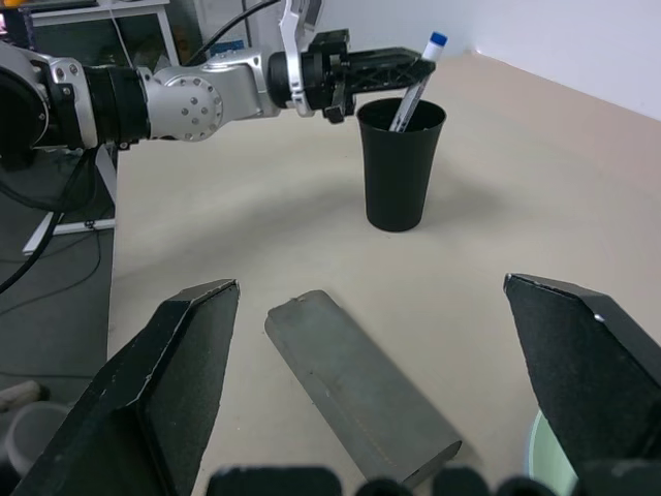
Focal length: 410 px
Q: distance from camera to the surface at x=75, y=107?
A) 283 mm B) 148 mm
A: A
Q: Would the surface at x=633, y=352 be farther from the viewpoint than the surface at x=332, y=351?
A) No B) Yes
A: A
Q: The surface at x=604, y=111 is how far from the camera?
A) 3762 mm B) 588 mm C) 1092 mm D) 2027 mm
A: B
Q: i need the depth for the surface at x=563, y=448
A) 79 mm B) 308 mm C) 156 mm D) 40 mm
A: A
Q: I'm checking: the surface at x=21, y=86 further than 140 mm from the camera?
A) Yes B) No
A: A
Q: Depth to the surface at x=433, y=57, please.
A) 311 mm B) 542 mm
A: A
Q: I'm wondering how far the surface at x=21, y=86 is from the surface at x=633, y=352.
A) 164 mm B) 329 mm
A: B
